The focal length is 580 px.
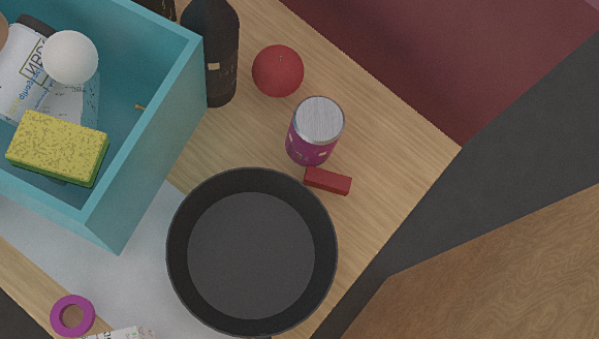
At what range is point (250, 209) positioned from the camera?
865 mm

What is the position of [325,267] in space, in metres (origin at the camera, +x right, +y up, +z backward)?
(0.037, -0.139, -0.830)

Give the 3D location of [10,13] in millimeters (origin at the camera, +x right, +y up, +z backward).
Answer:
(-452, 243, -901)

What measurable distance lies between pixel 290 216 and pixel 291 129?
0.440ft

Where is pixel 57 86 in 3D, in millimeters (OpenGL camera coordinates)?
(-330, 113, -785)

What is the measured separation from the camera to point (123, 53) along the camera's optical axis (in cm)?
83.0

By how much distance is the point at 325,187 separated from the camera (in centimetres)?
87.9

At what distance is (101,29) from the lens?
0.790 metres

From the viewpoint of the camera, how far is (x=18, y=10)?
0.875m

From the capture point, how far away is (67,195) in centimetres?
83.7

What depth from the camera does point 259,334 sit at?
776mm

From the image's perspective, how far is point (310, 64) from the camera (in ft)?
3.135

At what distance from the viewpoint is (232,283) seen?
82.9cm
